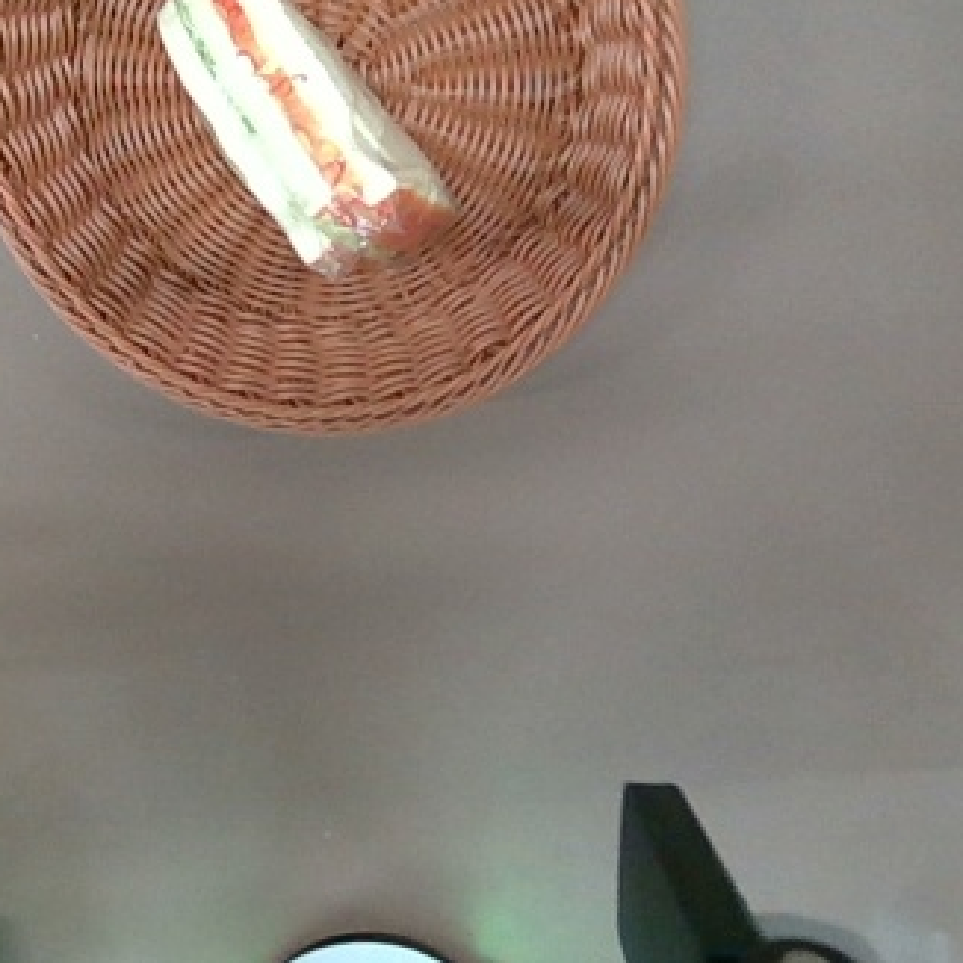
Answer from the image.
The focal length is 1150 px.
- Find: distance between gripper tips and the basket at x=60, y=211. [cm]
- 39.2 centimeters
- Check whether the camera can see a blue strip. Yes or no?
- No
